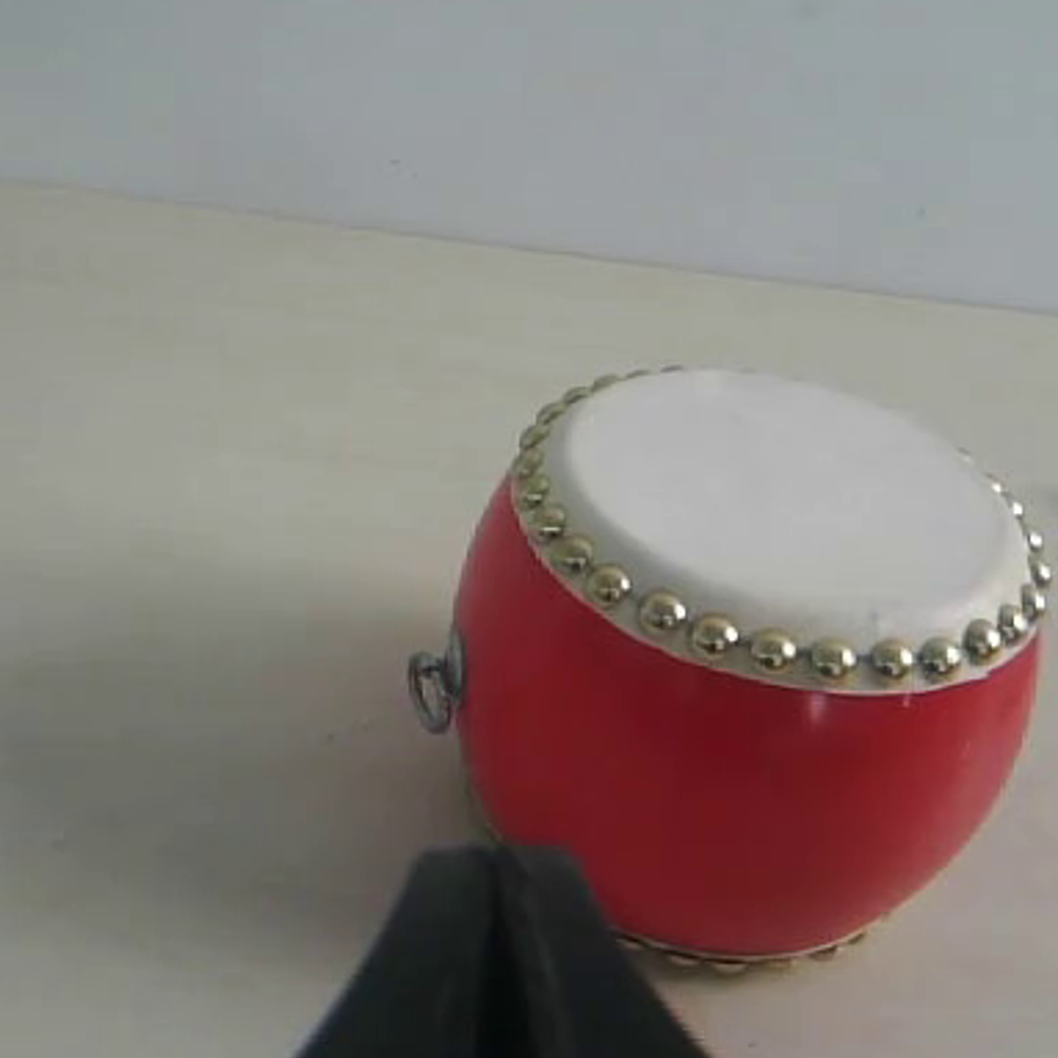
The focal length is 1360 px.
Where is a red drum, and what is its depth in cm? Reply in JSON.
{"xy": [733, 675], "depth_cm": 26.9}
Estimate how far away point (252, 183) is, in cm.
64.9
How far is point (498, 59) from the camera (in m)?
0.613
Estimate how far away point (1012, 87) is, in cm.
61.8
